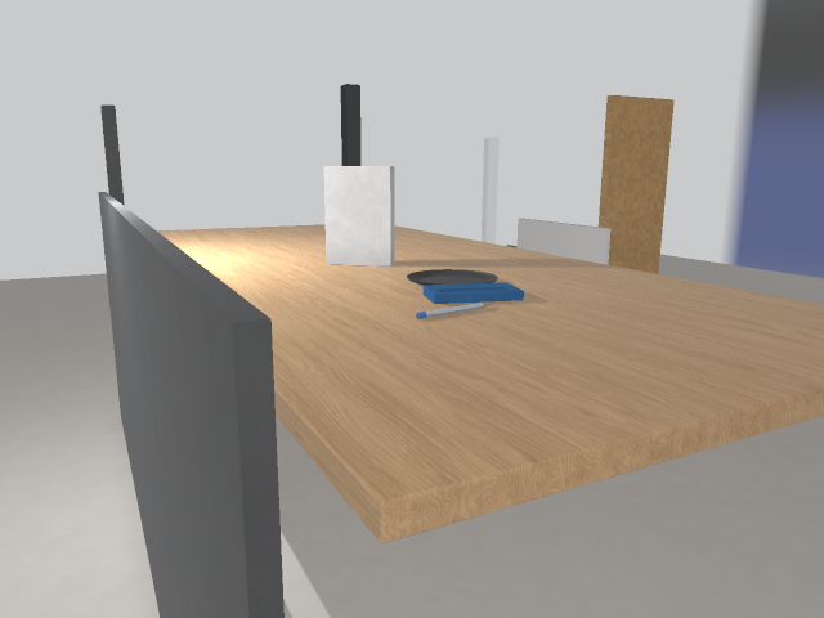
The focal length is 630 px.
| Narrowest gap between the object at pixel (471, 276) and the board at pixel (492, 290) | 13 mm |
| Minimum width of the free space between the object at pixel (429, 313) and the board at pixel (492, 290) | 36 mm |
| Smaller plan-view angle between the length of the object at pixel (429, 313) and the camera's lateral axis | 36° |
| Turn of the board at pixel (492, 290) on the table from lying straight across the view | 12° |
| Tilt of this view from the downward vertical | 77° |
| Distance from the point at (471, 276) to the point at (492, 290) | 191 mm |
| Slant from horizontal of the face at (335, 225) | 90° |
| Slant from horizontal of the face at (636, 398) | 0° |
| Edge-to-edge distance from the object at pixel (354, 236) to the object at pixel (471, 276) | 143 mm |
